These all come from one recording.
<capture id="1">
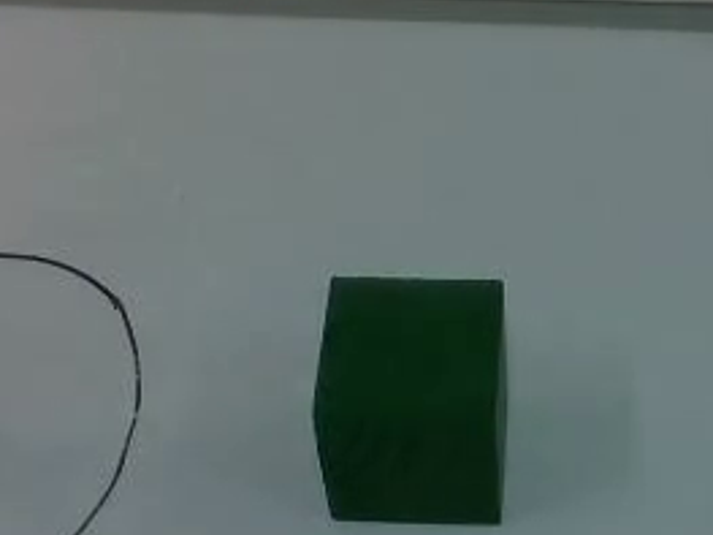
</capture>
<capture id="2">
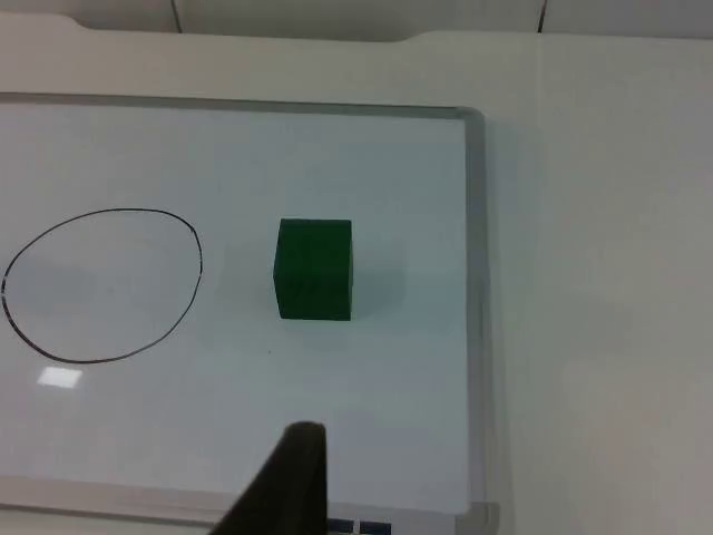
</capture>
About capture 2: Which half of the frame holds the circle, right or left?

Left.

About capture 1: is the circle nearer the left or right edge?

Left.

